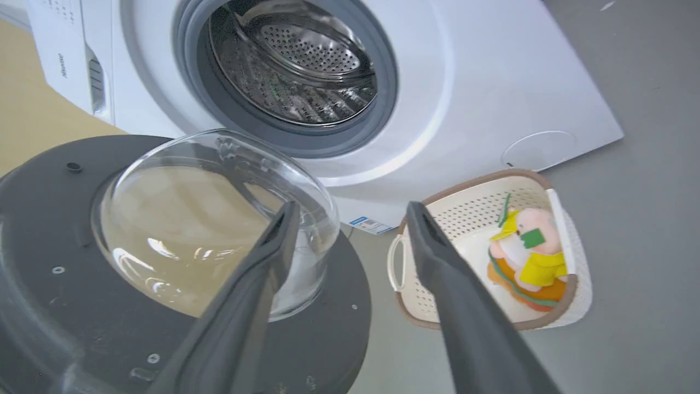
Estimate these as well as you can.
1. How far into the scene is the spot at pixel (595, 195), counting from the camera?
~0.439 m
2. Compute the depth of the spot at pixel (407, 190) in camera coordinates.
~0.605 m
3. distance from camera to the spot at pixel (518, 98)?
~0.372 m
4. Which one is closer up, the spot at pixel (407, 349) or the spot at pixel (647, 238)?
The spot at pixel (647, 238)
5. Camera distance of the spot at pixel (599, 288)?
~0.389 m
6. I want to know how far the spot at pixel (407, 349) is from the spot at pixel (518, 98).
~0.564 m
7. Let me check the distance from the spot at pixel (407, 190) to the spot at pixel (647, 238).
~0.389 m
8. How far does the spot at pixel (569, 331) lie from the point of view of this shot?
~0.399 m
